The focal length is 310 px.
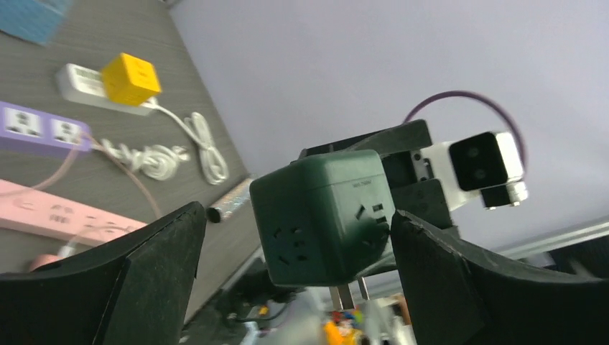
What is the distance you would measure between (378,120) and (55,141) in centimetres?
67.2

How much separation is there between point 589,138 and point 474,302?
88.3cm

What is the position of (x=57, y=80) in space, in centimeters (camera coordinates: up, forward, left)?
(14.5, 47.9, 38.7)

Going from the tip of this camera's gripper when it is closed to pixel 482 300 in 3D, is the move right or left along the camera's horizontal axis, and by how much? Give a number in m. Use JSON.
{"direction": "right", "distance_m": 0.045}

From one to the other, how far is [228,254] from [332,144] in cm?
51.3

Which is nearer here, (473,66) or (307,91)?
(473,66)

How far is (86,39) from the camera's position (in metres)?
0.564

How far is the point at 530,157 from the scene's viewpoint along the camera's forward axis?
743 millimetres

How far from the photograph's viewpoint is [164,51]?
76.5 centimetres

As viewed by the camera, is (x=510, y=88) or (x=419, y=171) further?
(x=510, y=88)

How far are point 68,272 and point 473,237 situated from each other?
0.922 metres

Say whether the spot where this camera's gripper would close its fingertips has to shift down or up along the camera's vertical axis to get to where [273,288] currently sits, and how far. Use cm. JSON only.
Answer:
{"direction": "down", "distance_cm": 21.3}

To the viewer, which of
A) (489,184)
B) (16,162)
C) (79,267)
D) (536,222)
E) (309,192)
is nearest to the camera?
(79,267)

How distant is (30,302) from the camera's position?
0.052 meters

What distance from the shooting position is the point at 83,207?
408 mm

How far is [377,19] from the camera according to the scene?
764 mm

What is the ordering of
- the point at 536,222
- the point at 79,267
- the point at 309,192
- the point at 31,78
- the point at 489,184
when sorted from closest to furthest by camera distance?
the point at 79,267
the point at 309,192
the point at 489,184
the point at 31,78
the point at 536,222

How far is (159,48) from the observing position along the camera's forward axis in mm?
750

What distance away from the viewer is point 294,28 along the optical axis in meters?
0.820

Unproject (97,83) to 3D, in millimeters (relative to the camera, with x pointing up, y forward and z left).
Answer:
(149, 508, 343)

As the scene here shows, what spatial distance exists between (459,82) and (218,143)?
2.040 feet

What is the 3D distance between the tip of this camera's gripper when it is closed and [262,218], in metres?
0.018

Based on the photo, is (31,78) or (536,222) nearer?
(31,78)

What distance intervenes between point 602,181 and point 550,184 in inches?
4.02

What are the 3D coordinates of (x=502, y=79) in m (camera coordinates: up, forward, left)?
(0.221, 0.724, -0.466)

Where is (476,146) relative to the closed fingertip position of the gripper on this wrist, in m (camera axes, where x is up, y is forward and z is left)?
(0.039, 0.091, -0.137)

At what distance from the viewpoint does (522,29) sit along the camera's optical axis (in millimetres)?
693
